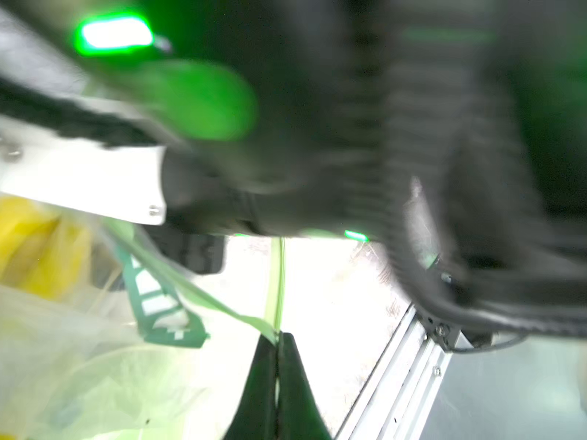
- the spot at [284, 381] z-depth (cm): 7.2
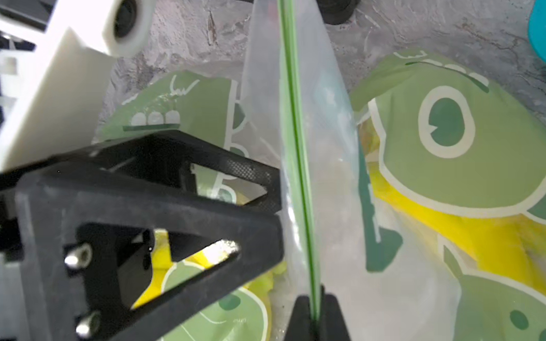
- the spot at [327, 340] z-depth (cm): 7.9
